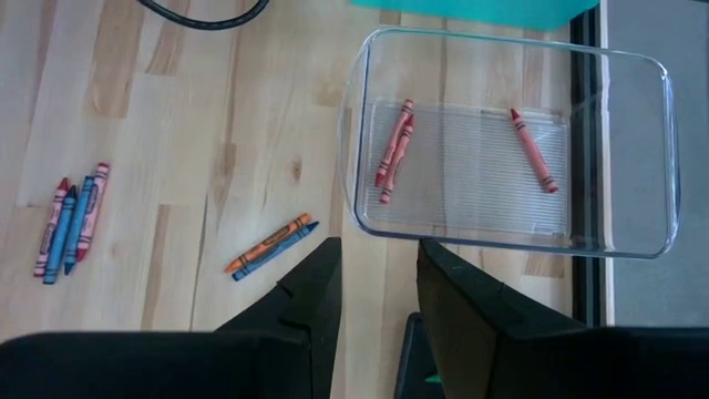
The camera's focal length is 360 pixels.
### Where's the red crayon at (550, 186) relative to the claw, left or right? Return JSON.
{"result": "right"}

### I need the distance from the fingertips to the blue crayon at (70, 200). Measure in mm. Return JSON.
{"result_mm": 349}

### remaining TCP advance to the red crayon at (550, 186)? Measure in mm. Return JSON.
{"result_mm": 242}

